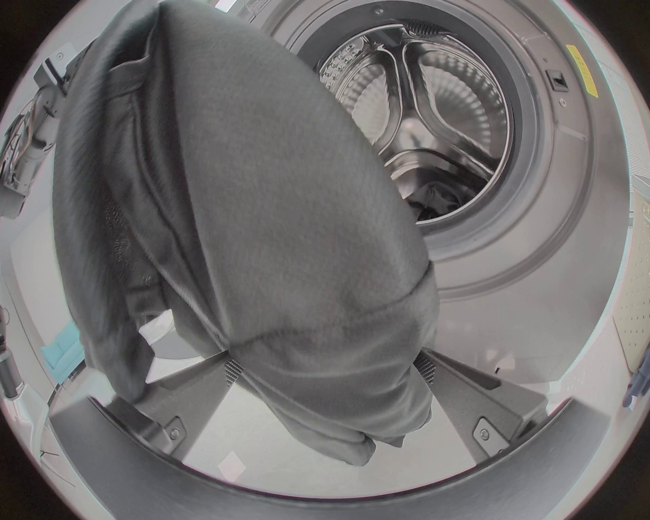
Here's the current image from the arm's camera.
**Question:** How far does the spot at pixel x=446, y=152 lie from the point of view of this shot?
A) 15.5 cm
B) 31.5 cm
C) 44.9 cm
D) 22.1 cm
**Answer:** B

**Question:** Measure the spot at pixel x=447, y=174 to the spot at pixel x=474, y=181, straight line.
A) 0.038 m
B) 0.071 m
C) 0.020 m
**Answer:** B

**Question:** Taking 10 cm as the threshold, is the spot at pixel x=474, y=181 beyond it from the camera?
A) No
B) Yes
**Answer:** B

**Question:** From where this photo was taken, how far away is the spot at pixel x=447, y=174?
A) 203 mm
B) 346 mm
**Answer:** B

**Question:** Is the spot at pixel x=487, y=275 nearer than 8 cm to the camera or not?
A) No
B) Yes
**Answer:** A

